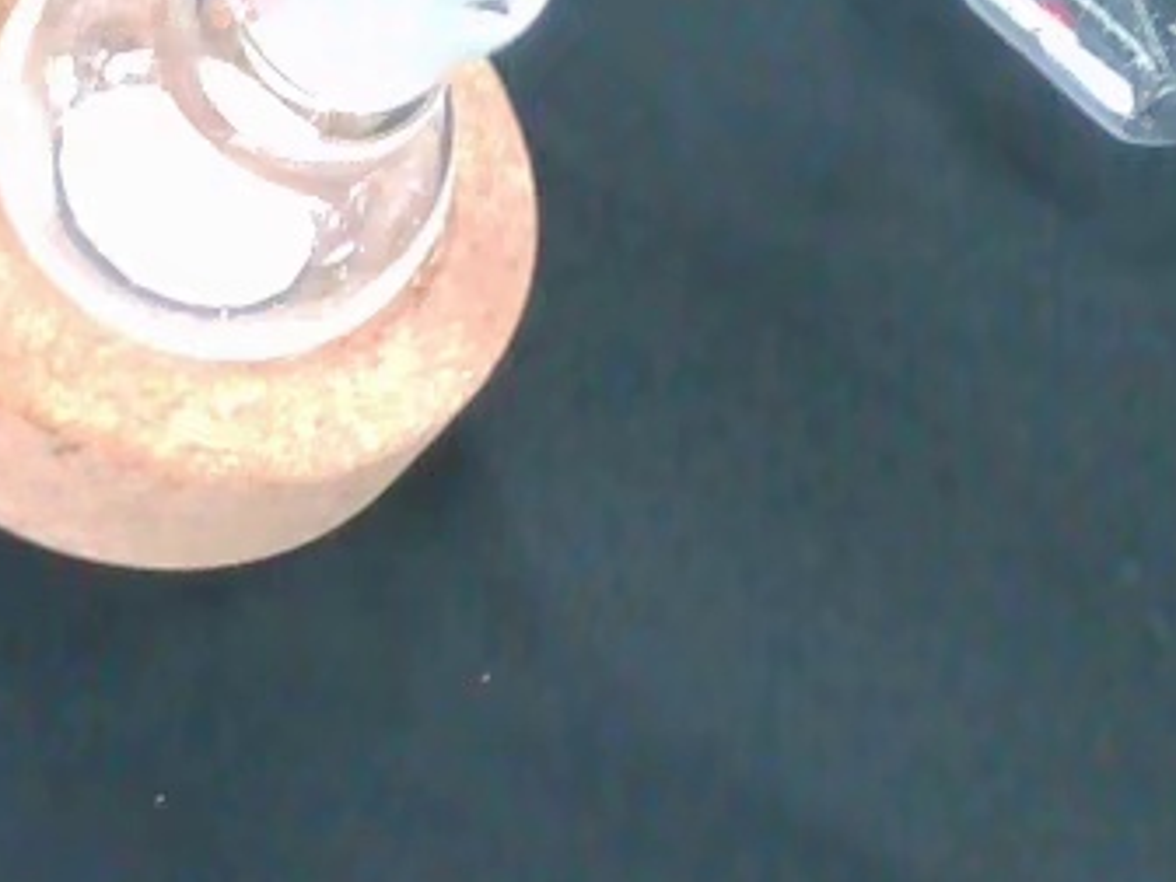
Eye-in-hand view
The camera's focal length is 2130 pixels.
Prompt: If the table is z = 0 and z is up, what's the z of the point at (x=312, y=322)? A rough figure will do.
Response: ~3 cm

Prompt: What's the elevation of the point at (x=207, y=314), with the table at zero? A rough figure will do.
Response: ~3 cm

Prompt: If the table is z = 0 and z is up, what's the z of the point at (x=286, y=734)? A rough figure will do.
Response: ~0 cm

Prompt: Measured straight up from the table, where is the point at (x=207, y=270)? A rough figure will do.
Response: ~3 cm

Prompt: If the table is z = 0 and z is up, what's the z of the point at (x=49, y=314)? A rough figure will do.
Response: ~3 cm

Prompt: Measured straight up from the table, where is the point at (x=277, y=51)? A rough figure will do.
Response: ~6 cm

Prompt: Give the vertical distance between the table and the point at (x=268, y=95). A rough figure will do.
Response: ~6 cm

